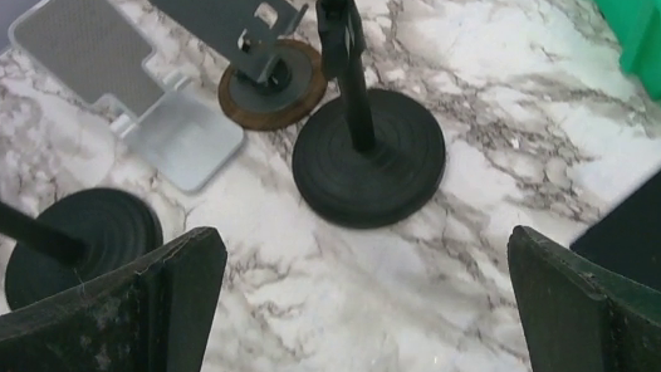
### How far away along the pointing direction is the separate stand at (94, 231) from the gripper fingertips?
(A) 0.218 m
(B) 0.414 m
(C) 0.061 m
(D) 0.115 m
D

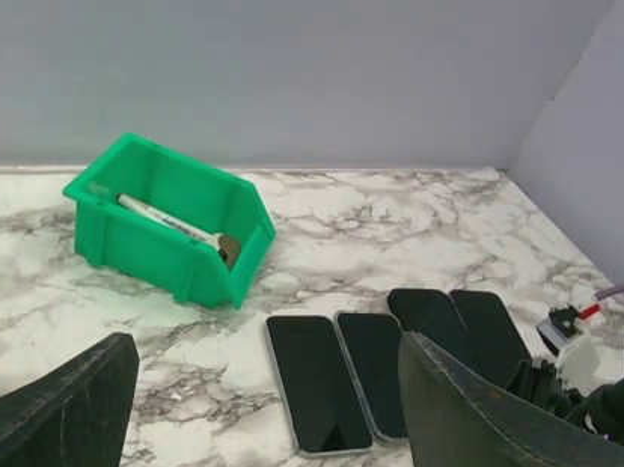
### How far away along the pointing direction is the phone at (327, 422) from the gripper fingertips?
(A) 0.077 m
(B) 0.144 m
B

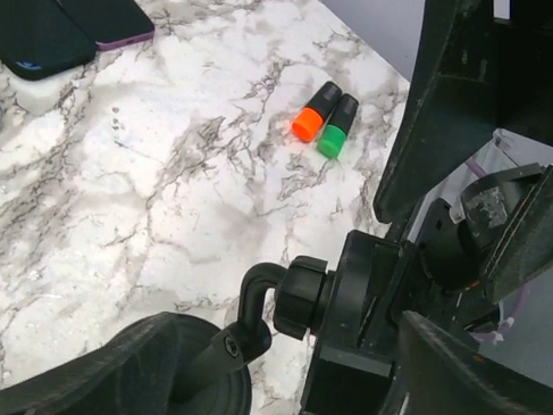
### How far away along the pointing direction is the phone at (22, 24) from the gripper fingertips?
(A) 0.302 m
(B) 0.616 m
A

